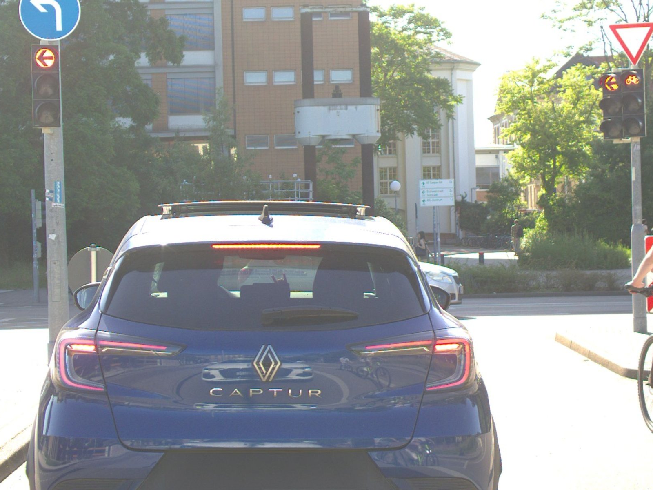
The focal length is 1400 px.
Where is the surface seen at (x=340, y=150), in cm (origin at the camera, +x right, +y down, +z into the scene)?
(68, -454, 6728)

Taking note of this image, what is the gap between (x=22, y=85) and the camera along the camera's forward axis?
51.3 metres

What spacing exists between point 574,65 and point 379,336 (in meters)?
67.6

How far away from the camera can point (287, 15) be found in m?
79.5

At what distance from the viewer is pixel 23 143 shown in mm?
51726

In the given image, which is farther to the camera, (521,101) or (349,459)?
(521,101)

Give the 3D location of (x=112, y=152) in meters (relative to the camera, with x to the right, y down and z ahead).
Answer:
(-8.06, -3.46, 52.73)

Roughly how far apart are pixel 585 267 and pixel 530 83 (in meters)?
40.3

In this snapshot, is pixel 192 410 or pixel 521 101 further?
pixel 521 101

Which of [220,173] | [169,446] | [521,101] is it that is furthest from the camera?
[521,101]

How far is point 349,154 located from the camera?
68315 mm

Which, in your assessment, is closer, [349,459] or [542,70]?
[349,459]

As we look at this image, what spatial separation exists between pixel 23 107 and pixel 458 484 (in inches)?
1958

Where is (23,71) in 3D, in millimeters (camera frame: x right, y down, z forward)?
(-11244, -6396, 51757)

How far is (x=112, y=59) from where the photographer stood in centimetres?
5459

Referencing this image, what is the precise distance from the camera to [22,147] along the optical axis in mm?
51710

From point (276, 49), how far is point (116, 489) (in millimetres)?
75548

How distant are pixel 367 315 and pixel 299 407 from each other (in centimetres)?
44

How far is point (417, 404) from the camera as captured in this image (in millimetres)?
4995

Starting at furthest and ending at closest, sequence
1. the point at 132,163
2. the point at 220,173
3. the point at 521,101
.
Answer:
the point at 521,101
the point at 132,163
the point at 220,173

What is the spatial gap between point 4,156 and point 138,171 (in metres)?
5.97

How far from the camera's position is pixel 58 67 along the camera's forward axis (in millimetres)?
54028

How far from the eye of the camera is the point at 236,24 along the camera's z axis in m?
79.4
